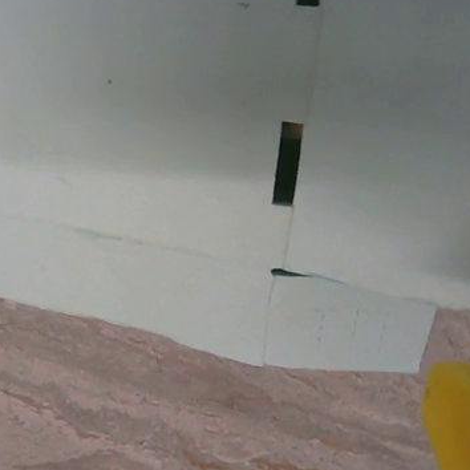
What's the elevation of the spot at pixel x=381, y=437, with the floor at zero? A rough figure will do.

0 in.

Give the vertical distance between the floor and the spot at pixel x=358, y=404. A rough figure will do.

0 in.

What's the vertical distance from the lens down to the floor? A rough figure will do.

5 in.

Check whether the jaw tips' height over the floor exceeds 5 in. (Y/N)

N.

